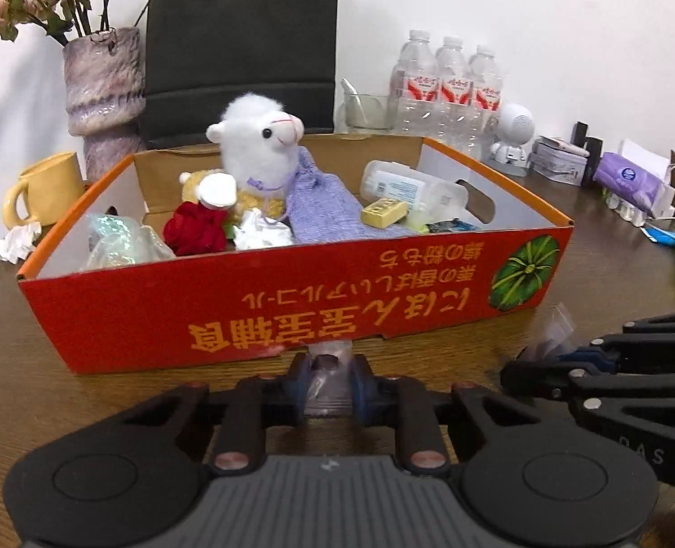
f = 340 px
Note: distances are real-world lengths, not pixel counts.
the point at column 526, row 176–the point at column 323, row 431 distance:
60.0 centimetres
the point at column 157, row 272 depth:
12.5 centimetres
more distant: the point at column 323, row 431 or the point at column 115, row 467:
the point at column 323, row 431
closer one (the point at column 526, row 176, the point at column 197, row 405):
the point at column 197, row 405
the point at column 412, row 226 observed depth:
25.3 centimetres
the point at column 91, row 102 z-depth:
31.6 centimetres
